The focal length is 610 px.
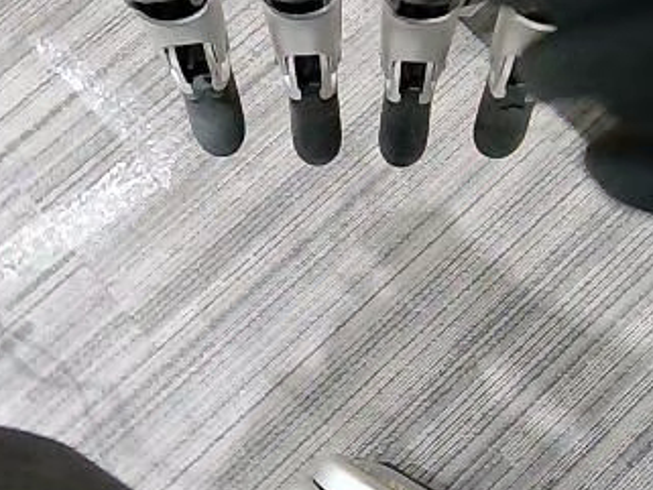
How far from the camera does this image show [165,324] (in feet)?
2.091

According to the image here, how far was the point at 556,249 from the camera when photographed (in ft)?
2.046

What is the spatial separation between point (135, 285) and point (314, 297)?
0.188 metres

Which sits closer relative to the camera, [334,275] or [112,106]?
[334,275]

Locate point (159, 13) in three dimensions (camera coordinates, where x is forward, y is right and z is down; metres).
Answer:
(0.114, -0.030, -0.041)

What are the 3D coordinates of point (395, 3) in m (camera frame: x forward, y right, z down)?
(0.116, 0.013, -0.045)

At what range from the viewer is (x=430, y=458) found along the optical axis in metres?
0.582

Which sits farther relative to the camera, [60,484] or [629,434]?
[629,434]

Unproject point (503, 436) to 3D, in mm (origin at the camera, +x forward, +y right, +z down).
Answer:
(583, 171, 184)

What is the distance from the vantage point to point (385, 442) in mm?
590

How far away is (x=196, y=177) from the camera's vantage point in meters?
0.677

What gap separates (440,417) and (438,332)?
83mm

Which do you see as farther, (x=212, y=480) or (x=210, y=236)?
(x=210, y=236)

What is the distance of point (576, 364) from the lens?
593mm

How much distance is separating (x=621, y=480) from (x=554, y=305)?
173 mm

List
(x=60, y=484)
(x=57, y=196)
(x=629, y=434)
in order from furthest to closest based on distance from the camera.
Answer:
(x=57, y=196), (x=629, y=434), (x=60, y=484)

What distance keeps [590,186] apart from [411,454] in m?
0.331

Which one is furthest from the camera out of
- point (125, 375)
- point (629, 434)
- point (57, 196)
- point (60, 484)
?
point (57, 196)

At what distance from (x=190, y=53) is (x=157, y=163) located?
0.578 metres

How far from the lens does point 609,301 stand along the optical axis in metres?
0.606

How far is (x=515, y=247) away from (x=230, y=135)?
49.7 centimetres

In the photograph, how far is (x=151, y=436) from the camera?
2.001 ft

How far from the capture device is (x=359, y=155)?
2.191 ft
